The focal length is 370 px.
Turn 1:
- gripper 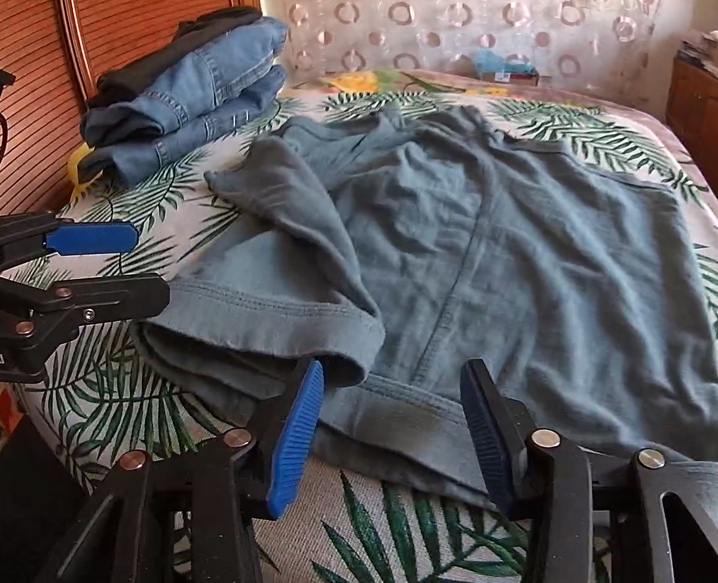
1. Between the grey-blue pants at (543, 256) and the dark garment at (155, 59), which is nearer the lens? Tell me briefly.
The grey-blue pants is closer.
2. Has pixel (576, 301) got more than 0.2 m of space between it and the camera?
No
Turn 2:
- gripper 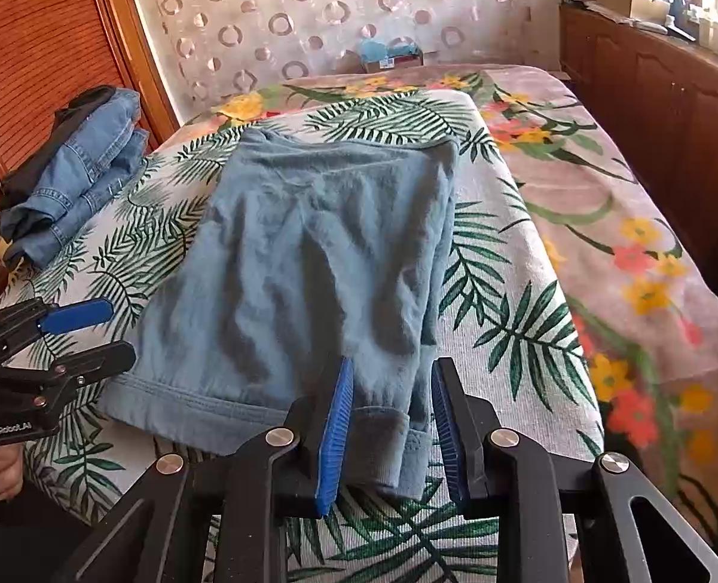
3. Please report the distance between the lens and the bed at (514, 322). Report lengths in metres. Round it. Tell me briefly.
0.19 m, roughly.
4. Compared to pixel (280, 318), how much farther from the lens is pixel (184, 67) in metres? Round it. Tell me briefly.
Roughly 1.64 m.
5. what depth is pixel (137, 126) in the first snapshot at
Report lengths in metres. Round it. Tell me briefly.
The depth is 0.29 m.
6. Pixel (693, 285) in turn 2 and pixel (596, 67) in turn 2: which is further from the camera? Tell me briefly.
Pixel (596, 67) in turn 2, I'd say.
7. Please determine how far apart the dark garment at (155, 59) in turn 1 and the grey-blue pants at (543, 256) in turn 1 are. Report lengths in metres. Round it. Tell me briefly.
That's roughly 0.42 m.
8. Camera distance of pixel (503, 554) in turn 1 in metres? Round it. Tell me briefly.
Looks like 0.09 m.
